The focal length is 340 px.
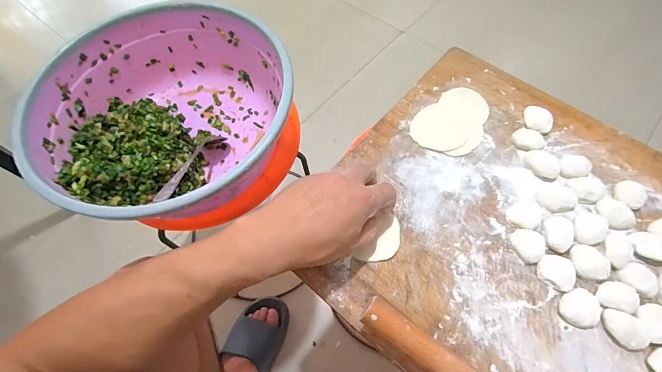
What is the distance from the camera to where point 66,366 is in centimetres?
25.1

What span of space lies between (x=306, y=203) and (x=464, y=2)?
1422 mm

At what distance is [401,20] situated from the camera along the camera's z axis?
1.36 m

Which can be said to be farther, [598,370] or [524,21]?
[524,21]

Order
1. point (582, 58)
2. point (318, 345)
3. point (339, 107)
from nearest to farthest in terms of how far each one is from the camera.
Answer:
point (318, 345) < point (339, 107) < point (582, 58)

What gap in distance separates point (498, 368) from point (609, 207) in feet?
0.73

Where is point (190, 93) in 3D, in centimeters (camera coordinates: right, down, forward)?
(-21.0, -13.9, 50.2)

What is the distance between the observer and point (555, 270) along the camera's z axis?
0.34m

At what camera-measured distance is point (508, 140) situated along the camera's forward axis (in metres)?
0.42

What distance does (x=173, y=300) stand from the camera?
0.885 ft

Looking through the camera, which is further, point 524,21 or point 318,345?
point 524,21

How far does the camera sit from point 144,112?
44.6 cm

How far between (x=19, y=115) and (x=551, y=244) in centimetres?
57.9

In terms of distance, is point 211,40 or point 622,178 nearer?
point 622,178

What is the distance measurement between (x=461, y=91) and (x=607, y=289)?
0.909 feet

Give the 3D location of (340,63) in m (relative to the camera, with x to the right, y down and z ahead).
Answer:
(0.033, -0.422, 1.158)

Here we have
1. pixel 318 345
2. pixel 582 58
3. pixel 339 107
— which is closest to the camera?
pixel 318 345

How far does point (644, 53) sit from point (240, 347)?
160.8 cm

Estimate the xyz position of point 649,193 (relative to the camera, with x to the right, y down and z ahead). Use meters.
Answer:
(0.367, 0.009, 0.387)

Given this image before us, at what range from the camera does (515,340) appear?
0.32m

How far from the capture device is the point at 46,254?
3.013 feet

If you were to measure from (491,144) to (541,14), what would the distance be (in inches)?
50.17

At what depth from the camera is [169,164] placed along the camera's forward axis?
395 mm
